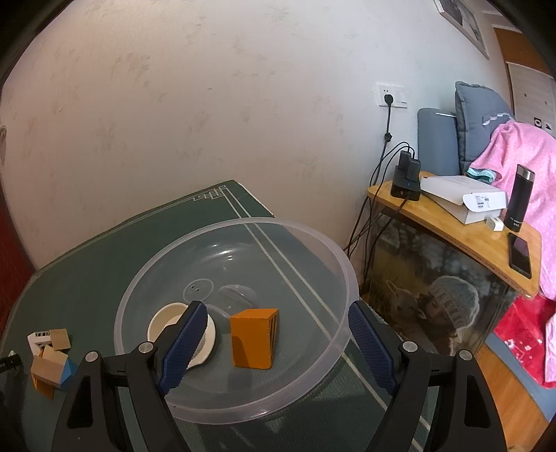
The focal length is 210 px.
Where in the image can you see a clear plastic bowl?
[243,222]

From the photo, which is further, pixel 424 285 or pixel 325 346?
pixel 424 285

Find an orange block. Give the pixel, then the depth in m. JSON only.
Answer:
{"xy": [256, 343], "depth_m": 0.142}

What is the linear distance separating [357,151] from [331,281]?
588 mm

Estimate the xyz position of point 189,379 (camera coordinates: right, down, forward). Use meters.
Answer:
(-0.072, 0.109, 0.137)

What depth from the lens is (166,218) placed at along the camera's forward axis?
40.5cm

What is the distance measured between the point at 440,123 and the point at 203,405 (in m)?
1.041

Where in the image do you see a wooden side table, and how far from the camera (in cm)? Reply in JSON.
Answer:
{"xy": [451, 225], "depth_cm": 40.7}

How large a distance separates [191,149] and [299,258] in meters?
0.415

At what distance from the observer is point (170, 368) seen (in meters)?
0.062

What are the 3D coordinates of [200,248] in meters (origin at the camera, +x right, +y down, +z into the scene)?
(-0.098, 0.005, 0.253)

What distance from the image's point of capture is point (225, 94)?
1.387 feet

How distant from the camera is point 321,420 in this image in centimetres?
10.3

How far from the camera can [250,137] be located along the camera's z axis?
1.641 feet

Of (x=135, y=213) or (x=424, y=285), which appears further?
(x=424, y=285)

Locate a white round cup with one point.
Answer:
(161, 324)

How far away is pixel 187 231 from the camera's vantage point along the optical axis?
13.44 inches

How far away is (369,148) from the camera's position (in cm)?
63.4

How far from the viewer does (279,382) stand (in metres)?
0.129

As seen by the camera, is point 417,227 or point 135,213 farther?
point 417,227

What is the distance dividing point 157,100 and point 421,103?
0.958 m
